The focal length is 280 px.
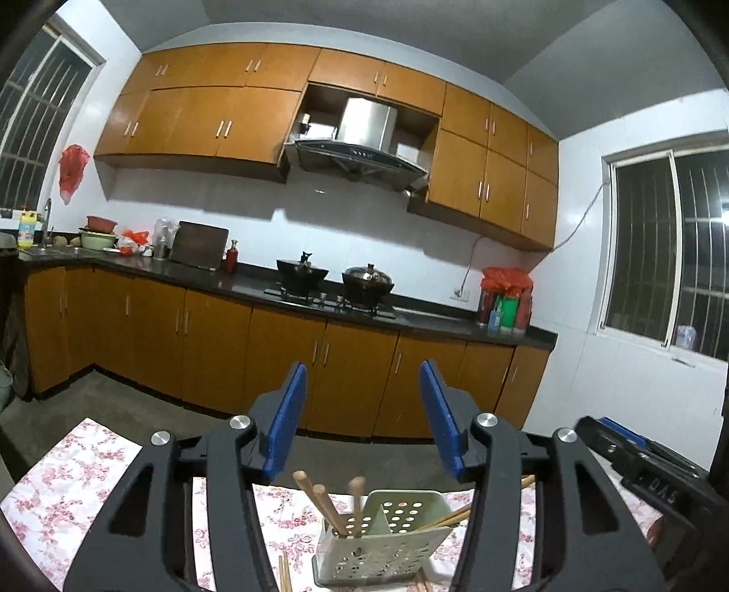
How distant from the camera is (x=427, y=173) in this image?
155.0cm

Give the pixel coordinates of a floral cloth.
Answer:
[69,492]

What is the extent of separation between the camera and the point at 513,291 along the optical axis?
1.927 m

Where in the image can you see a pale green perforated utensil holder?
(378, 542)

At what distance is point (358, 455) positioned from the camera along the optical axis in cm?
141.8

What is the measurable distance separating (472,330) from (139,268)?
2.071 m

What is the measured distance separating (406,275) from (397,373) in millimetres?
808

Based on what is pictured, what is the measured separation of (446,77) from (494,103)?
0.419 metres

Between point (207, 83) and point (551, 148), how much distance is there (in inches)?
106.96

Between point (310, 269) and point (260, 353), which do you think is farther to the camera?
point (310, 269)

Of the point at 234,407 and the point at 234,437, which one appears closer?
the point at 234,437

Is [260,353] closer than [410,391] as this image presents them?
Yes

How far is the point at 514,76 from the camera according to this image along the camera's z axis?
138.9 cm

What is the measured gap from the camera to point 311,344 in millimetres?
1411

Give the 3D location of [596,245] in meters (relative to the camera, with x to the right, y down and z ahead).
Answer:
(1.577, -0.343, 1.397)

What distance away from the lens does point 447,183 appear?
5.401ft

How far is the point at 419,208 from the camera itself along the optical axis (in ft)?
6.125

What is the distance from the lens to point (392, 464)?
1.381 metres

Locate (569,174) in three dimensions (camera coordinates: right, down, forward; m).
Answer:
(1.659, -0.979, 1.663)
